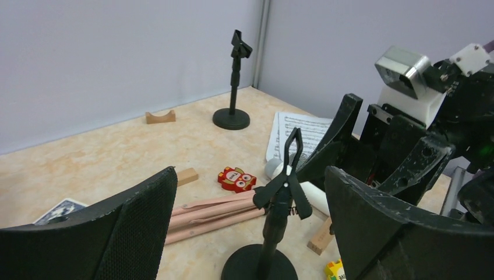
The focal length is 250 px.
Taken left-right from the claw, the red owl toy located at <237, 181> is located 2.8 cm to the left.
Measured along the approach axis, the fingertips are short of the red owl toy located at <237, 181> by 17.9 cm.
